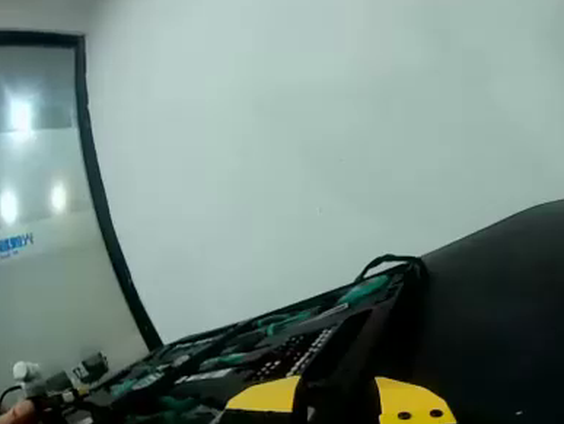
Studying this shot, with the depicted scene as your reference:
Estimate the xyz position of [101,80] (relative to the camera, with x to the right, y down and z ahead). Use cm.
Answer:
(-79.7, -56.2, 106.6)

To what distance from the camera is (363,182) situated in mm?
554

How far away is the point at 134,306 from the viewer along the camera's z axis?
3.357 feet

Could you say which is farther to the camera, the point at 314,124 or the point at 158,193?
the point at 158,193

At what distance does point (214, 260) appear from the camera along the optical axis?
78.7cm

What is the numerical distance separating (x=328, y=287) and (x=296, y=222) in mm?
152

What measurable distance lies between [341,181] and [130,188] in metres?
0.753

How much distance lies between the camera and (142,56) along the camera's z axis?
0.891m

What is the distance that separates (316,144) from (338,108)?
0.084 metres

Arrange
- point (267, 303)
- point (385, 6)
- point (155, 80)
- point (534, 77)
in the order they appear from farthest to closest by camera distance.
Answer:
point (155, 80), point (267, 303), point (385, 6), point (534, 77)

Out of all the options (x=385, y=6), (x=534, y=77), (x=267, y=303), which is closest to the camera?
(x=534, y=77)

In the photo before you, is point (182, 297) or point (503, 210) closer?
point (503, 210)

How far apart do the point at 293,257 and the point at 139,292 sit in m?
0.705

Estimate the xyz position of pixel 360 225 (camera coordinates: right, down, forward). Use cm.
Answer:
(14.8, 2.4, 56.8)

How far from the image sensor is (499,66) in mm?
388

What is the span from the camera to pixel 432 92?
1.518 feet

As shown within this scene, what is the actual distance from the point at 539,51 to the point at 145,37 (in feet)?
3.673

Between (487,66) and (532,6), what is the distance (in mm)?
175

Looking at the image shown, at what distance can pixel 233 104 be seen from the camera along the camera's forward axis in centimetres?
69.2

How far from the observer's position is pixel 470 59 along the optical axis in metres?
0.415

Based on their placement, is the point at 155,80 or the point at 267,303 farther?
the point at 155,80

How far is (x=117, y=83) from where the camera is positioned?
98.8 cm

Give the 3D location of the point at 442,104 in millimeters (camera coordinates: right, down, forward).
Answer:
(266, -194, 456)
